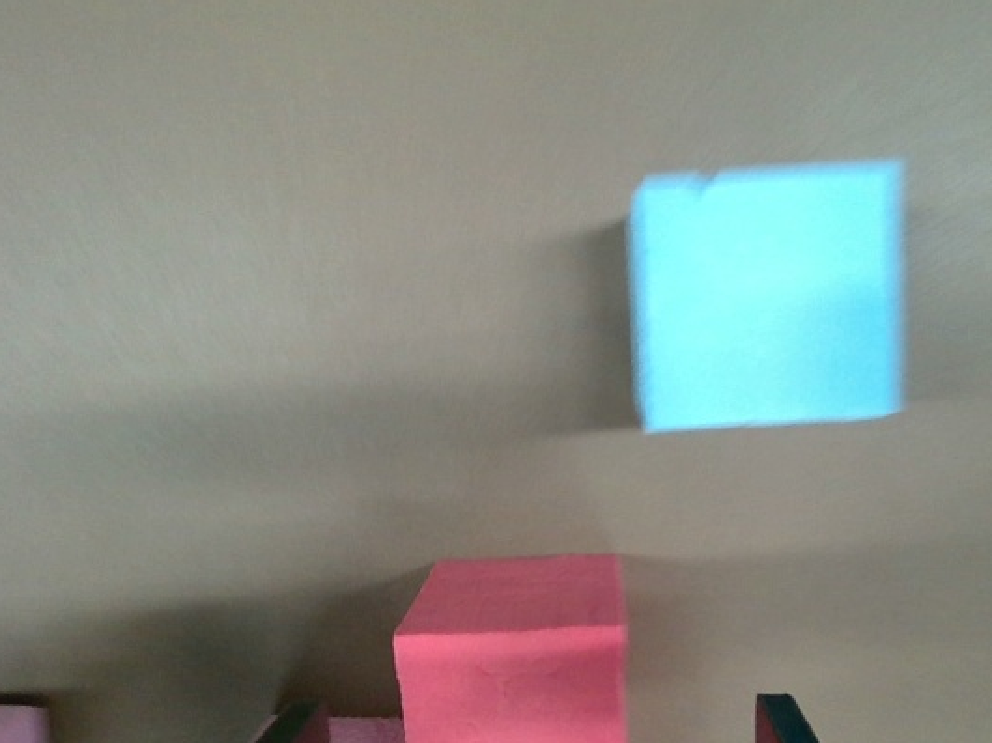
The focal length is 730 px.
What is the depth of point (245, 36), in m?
0.216
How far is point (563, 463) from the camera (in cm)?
23.5
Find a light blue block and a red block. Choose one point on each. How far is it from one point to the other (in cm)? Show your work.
Light blue block: at (766, 267), depth ≈ 17.1 cm
Red block: at (509, 644), depth ≈ 18.5 cm
Offset across the image ≈ 11.2 cm
Depth offset = 18.5 − 17.1 = 1.4 cm
Total distance = √(offset across the image² + depth offset²) = √(11.2² + 1.4²) = 11.3 cm
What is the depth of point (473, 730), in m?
0.189
